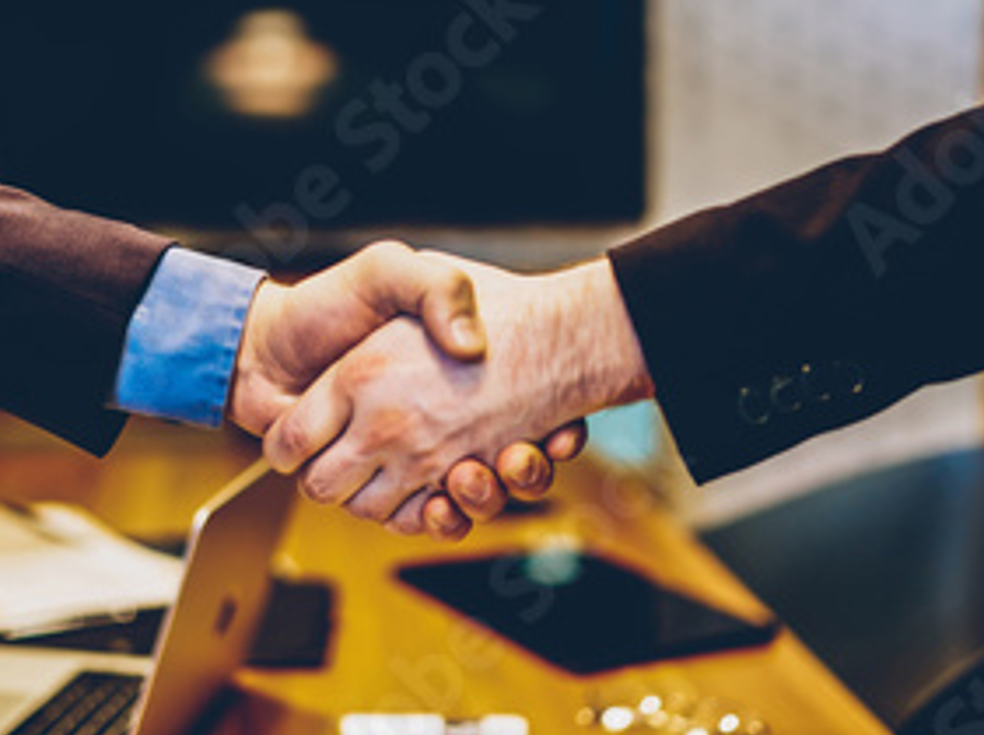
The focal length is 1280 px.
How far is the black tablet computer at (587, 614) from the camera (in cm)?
129.6
